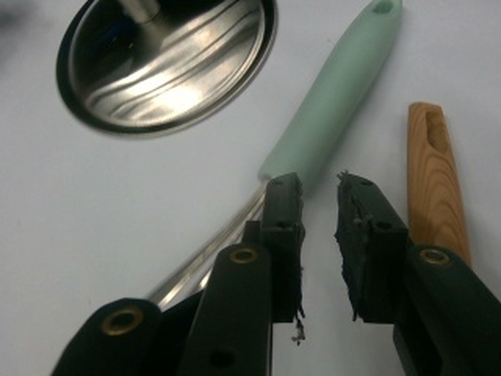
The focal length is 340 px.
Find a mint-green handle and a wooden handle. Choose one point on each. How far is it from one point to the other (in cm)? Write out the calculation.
Mint-green handle: at (337, 94), depth ~ 16.0 cm
Wooden handle: at (432, 171), depth ~ 13.5 cm
Gap across the image ~ 5.0 cm
Depth gap = 16.0 - 13.5 = 2.5 cm
Straight-line distance = sqrt(gap across the image**2 + depth gap**2) = sqrt(5.0**2 + 2.5**2) = 5.6 cm
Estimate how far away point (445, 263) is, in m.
0.069
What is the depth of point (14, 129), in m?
0.212
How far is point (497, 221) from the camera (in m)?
0.143
